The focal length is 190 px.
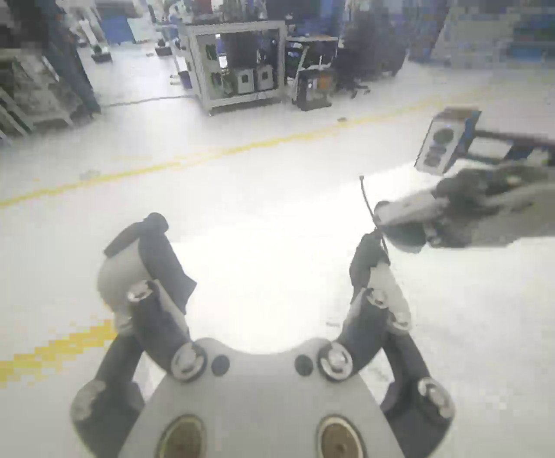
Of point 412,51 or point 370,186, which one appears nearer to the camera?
point 370,186

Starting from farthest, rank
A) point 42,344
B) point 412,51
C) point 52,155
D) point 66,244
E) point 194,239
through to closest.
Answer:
1. point 412,51
2. point 52,155
3. point 66,244
4. point 42,344
5. point 194,239

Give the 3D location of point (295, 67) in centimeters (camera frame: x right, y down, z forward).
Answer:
(41.2, -227.3, 276.3)

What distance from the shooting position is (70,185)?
1832mm

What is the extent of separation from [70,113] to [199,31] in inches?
83.53

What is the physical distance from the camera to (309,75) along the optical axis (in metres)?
2.620

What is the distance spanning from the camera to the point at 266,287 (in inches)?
14.66

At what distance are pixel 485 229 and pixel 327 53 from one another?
359.7cm

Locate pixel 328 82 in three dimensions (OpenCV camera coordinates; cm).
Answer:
(84.1, -196.9, 263.7)

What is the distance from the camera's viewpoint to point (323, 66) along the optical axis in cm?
274.5

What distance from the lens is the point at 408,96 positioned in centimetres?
292.6

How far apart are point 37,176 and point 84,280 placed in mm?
1706

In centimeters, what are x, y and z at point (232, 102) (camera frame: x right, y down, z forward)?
(-49.8, -178.4, 276.9)

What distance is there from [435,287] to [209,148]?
2292 millimetres

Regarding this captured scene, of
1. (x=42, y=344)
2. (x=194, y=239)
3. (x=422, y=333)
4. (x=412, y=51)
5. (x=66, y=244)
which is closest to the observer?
(x=422, y=333)

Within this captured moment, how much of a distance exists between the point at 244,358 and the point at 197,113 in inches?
137.77

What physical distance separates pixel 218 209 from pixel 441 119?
4.661 ft

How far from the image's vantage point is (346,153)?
196.2 centimetres

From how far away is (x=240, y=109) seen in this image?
2910 millimetres

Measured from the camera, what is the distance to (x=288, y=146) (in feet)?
6.936

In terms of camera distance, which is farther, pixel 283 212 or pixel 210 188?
pixel 210 188

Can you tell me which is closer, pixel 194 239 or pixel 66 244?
pixel 194 239

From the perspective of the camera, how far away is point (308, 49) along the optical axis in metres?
2.601
